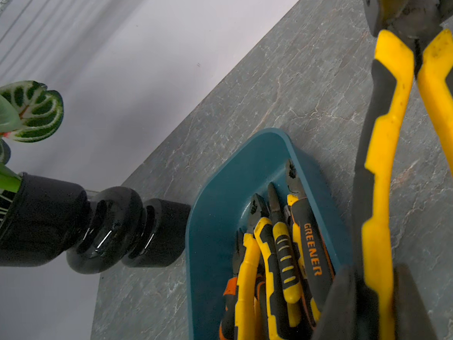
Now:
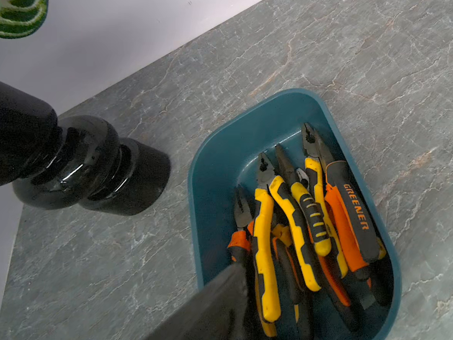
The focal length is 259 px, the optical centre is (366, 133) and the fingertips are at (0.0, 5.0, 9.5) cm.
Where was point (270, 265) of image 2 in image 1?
[247, 316]
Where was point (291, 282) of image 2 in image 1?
[268, 332]
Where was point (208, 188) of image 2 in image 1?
[207, 239]
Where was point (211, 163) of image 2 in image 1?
[209, 213]
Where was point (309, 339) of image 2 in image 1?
out of view
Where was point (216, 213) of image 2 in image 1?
[217, 261]
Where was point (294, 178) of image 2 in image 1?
[279, 217]
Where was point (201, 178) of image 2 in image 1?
[199, 230]
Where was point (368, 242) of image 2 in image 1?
[320, 290]
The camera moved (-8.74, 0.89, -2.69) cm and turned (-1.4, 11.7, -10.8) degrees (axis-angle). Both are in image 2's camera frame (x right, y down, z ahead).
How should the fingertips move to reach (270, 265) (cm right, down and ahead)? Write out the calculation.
Match in image 1: (247, 316)
Lens distortion: small
Without the rotation = (247, 316) rotated by (1.4, -11.7, 10.8) degrees = (140, 298)
Disparity in x = 140 − 270 = -130 px
Pixels from centre = 140 − 366 = -226 px
Depth = (focal length × move right − pixels from centre × move ahead) ÷ disparity = (259 × (-8.74) − (-226) × (-2.69)) ÷ (-130) = (-2263.66 − 607.94) ÷ (-130) = -2871.6 ÷ (-130) = 22.1 cm
Right of the camera ≈ -8.2 cm
Down from the camera ≈ 10.6 cm
Offset = (right, down, depth) − fingertips = (-8.2, 10.6, 22.1) − (0.0, 5.0, 9.5) = (-8.2, 5.6, 12.6) cm
Between the fingers? no
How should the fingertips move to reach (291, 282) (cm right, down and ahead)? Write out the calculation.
Match in image 1: (268, 332)
Lens distortion: small
Without the rotation = (268, 332) rotated by (1.4, -11.7, 10.8) degrees = (164, 317)
Disparity in x = 164 − 291 = -127 px
Pixels from centre = 164 − 366 = -202 px
Depth = (focal length × move right − pixels from centre × move ahead) ÷ disparity = (259 × (-8.74) − (-202) × (-2.69)) ÷ (-127) = (-2263.66 − 543.38) ÷ (-127) = -2807.04 ÷ (-127) = 22.1 cm
Right of the camera ≈ -6.4 cm
Down from the camera ≈ 12.0 cm
Offset = (right, down, depth) − fingertips = (-6.4, 12.0, 22.1) − (0.0, 5.0, 9.5) = (-6.4, 7.0, 12.6) cm
Between the fingers? no
